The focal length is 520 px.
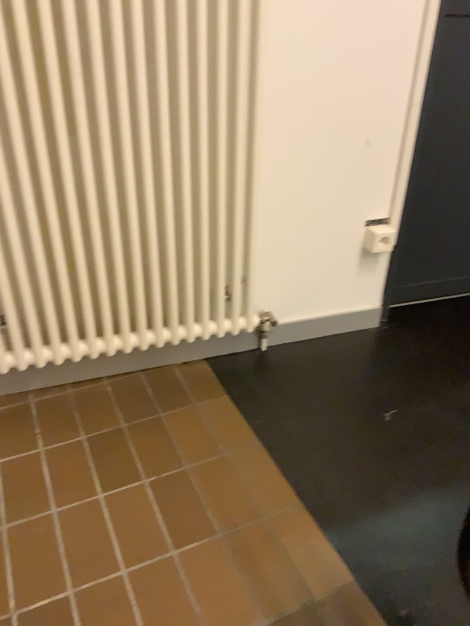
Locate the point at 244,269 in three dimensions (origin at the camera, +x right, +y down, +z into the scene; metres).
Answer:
(0.03, -0.12, 1.51)

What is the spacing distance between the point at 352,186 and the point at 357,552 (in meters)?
1.00

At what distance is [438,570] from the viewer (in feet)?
3.45

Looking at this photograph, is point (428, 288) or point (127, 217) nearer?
point (127, 217)

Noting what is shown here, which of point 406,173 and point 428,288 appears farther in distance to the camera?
point 428,288

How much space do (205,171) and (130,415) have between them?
69 cm

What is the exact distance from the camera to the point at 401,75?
144 centimetres

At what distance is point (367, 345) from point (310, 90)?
0.84 m

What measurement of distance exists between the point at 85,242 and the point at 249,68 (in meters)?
0.58

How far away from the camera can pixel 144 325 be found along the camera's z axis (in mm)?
1493

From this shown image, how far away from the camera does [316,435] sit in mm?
1389

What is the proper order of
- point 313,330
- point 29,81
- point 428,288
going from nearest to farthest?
1. point 29,81
2. point 313,330
3. point 428,288

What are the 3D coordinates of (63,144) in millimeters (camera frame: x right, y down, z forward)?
(-391, -379, 1186)

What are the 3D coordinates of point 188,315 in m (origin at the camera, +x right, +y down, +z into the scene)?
(-0.14, 0.01, 1.52)

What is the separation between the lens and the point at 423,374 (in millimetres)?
1633

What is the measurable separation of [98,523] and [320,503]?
0.50 metres

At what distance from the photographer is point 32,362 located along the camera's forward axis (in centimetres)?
141

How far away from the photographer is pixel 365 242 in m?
1.67

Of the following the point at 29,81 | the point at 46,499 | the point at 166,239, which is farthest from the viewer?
the point at 166,239

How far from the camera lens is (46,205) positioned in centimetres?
127

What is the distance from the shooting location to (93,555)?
107 centimetres

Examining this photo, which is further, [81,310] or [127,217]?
[81,310]

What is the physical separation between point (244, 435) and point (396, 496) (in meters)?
0.40
